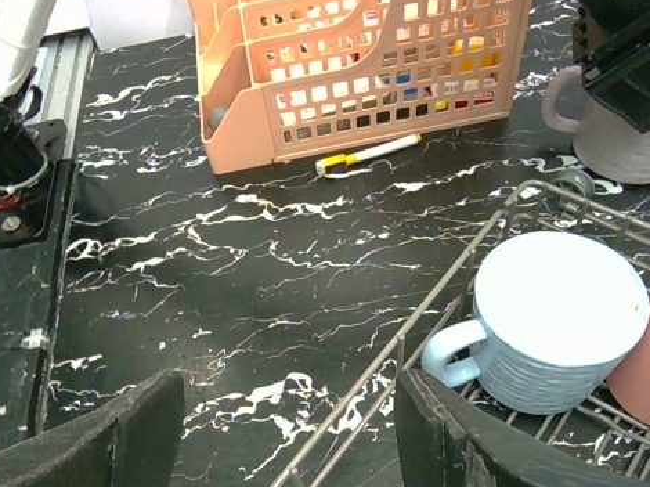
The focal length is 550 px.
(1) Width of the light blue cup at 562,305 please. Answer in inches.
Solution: 3.6 inches
